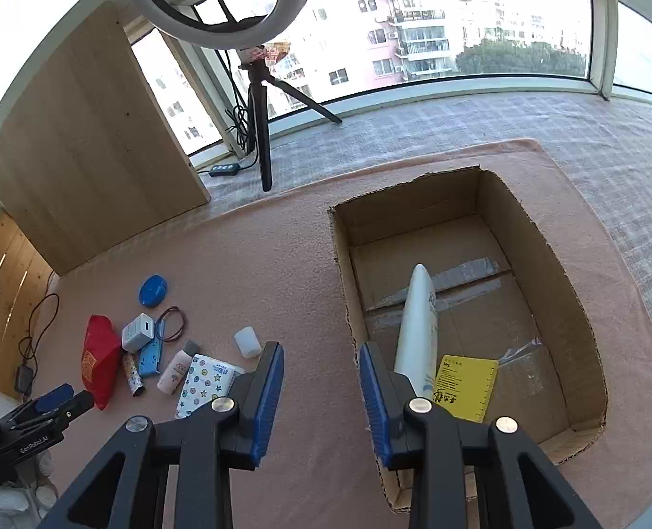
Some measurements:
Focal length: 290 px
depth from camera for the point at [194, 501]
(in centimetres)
4.0 centimeters
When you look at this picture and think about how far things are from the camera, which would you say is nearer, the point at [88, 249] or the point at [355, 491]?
the point at [355, 491]
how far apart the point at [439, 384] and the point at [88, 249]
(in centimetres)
70.2 centimeters
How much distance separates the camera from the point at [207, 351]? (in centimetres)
29.5 centimeters
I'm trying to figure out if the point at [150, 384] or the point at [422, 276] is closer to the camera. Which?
the point at [422, 276]
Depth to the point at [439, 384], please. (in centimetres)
20.5 centimeters
